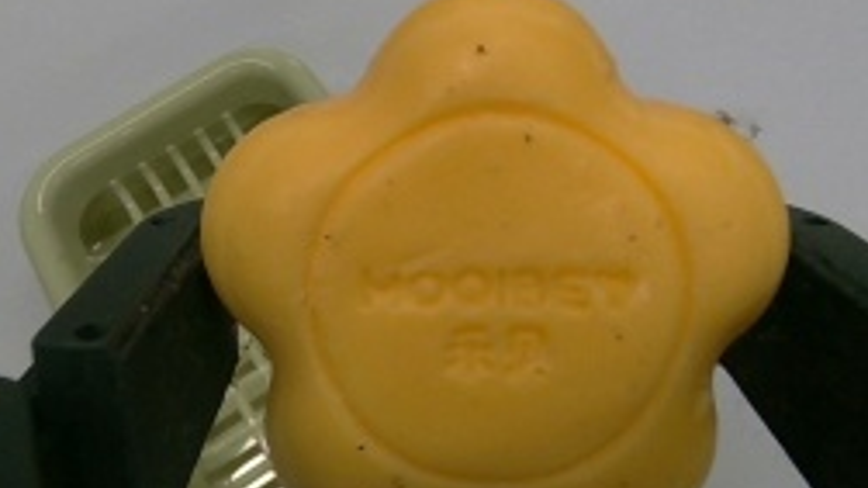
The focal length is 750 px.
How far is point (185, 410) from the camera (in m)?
0.080
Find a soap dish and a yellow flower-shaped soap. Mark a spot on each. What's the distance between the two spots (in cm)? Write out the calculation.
Soap dish: pixel (140, 164), depth ≈ 20.2 cm
Yellow flower-shaped soap: pixel (496, 233), depth ≈ 6.9 cm
Gap in the image plane ≈ 8.0 cm
Depth gap = 20.2 - 6.9 = 13.3 cm
Total distance = sqrt(gap in the image plane^2 + depth gap^2) = sqrt(8.0^2 + 13.3^2) = 15.5 cm
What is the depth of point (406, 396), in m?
0.070
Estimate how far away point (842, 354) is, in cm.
7.6
